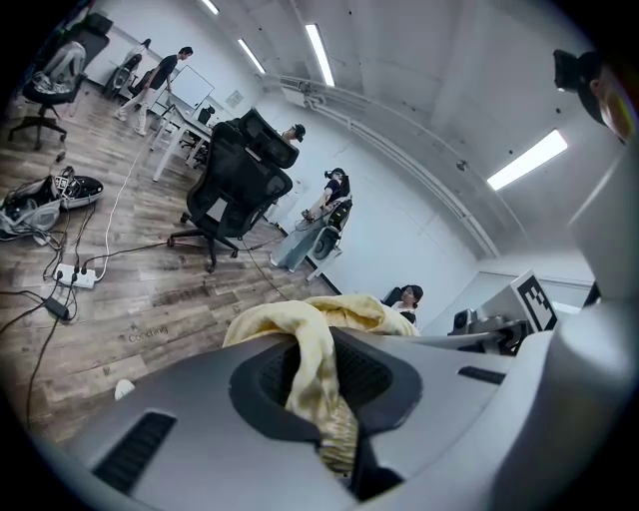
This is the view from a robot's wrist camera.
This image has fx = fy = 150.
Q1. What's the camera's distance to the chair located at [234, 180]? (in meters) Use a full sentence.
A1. From where the picture was taken, the chair located at [234, 180] is about 0.733 m away.

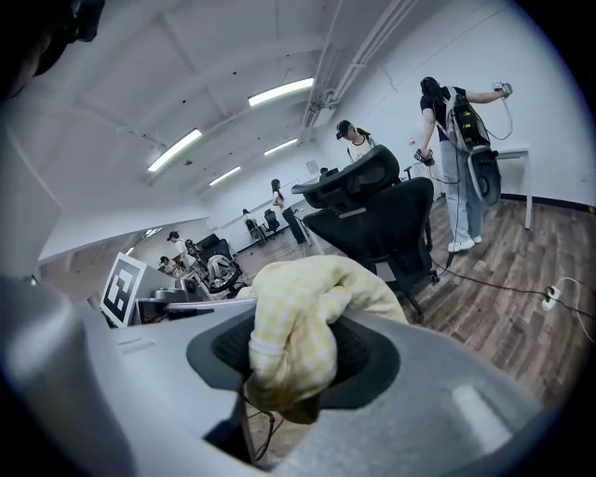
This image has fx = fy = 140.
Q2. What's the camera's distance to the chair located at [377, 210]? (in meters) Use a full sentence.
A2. From where the picture was taken, the chair located at [377, 210] is about 0.423 m away.

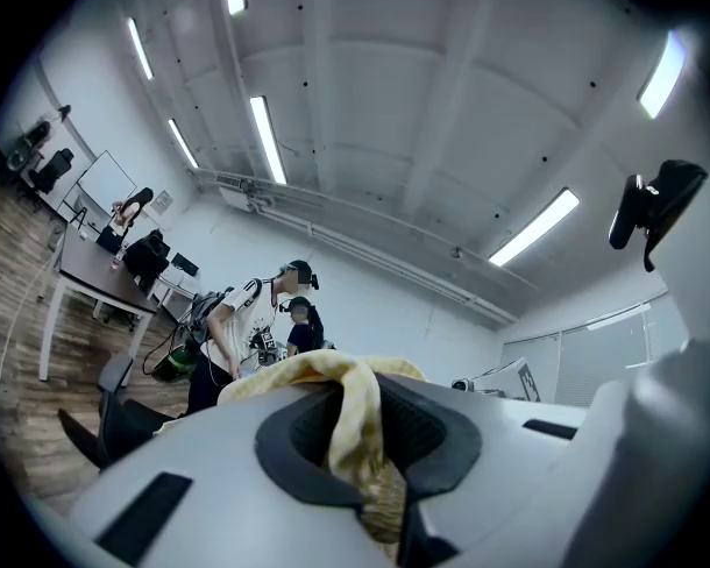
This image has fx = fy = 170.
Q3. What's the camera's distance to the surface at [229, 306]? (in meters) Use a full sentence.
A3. From where the picture was taken, the surface at [229, 306] is about 0.809 m away.

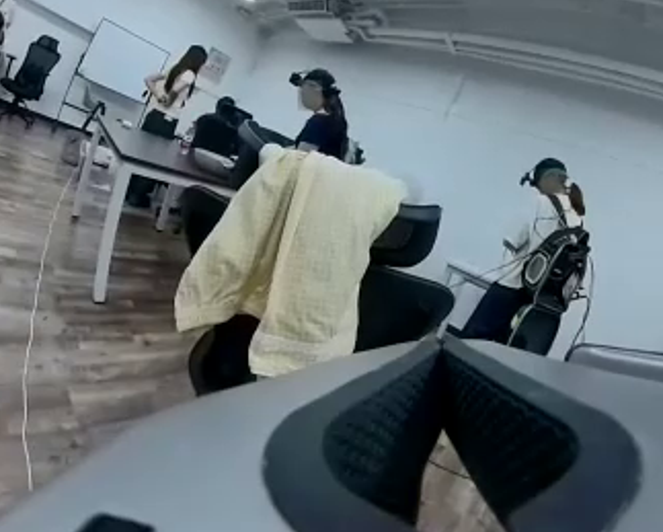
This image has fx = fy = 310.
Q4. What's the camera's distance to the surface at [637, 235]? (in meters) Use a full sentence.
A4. From where the picture was taken, the surface at [637, 235] is about 1.722 m away.

